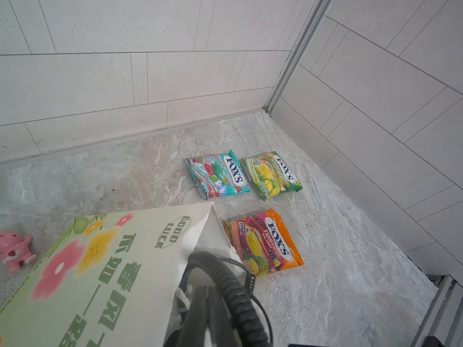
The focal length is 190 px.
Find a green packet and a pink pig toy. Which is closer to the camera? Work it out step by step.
Green packet: pixel (269, 174), depth ≈ 53.7 cm
Pink pig toy: pixel (14, 254), depth ≈ 31.4 cm
Depths: 31.4 < 53.7
Closer to the camera: pink pig toy
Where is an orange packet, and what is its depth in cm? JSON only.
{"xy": [257, 235], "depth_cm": 43.1}
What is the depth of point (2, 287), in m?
0.310
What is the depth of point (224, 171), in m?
0.514
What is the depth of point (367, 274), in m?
0.472
